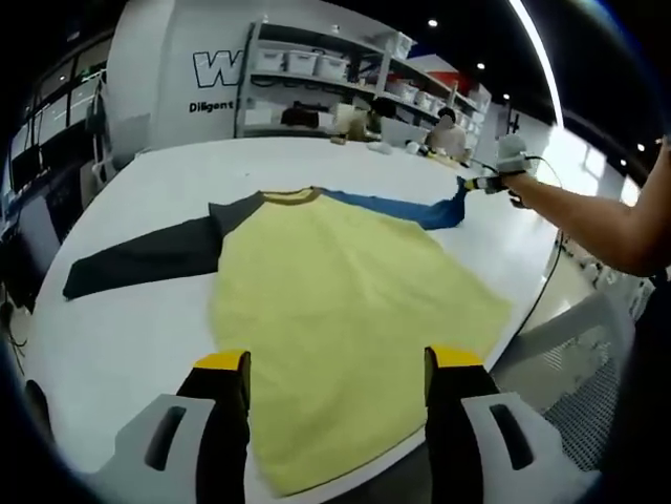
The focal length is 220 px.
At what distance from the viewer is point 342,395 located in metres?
0.155

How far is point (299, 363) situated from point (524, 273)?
1.594ft

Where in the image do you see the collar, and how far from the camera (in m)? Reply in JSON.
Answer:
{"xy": [288, 195], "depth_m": 0.417}

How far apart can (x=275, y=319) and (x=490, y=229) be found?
23.16 inches

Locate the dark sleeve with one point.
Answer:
[142, 257]

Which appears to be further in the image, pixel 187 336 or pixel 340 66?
pixel 340 66

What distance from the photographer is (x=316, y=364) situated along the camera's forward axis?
0.571 feet

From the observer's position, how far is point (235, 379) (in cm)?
7.4

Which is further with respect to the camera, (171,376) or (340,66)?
(340,66)

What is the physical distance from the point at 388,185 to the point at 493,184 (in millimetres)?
304

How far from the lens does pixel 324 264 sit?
0.281m

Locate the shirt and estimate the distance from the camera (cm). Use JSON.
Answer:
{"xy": [346, 305], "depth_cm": 23.5}

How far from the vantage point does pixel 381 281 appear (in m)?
0.274

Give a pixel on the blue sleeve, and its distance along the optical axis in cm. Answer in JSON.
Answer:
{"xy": [404, 208], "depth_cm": 48.1}

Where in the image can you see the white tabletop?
(136,315)

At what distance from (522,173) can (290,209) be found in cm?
44.4

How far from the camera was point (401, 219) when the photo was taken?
1.300 feet

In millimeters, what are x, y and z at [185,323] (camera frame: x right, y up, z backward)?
(-152, -70, -171)

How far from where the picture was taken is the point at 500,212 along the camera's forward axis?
0.710m

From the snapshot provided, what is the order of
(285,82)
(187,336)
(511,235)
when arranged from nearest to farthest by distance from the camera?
1. (187,336)
2. (511,235)
3. (285,82)

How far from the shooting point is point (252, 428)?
0.381ft

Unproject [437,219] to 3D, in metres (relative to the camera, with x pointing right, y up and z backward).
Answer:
(0.214, 0.071, -0.453)
